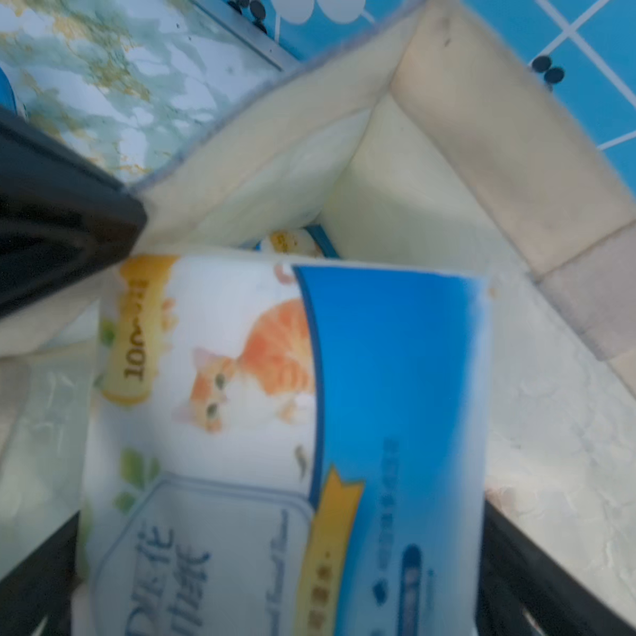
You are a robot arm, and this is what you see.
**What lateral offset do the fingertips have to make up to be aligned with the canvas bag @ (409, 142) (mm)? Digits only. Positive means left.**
-46

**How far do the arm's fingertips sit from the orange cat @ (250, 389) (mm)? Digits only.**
40

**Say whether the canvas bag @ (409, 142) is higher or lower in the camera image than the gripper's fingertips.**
higher

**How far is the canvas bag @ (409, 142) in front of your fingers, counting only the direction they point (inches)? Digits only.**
3

